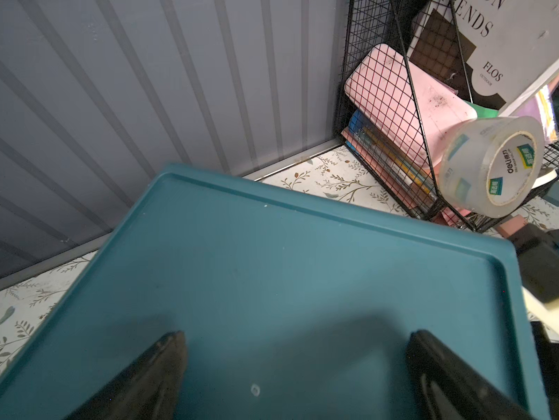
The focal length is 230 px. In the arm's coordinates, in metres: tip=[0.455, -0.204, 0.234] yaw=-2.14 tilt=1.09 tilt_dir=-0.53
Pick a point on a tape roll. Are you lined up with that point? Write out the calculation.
Tape roll: pixel (492, 158)
Going straight down, the gripper lands at: (293, 342)
Gap right in the picture: about 0.208 m
Gap up in the picture: about 0.172 m
Picture right, in the arm's axes = (cos(yaw), sin(yaw)) = (cos(-2.14), sin(-2.14)) = (-0.539, -0.842)
Picture up, in the arm's axes = (-sin(yaw), cos(yaw)) = (0.842, -0.539)
Move = gap right * picture right + gap up * picture up = 0.208 * (-0.539, -0.842) + 0.172 * (0.842, -0.539) = (0.033, -0.268) m
Goal = tip + move = (0.455, -0.204) + (0.033, -0.268) = (0.488, -0.472) m
Length of the move = sqrt(0.033^2 + (-0.268)^2) = 0.270 m
Lined up (within 0.02 m)? 0.270 >= 0.02, so no
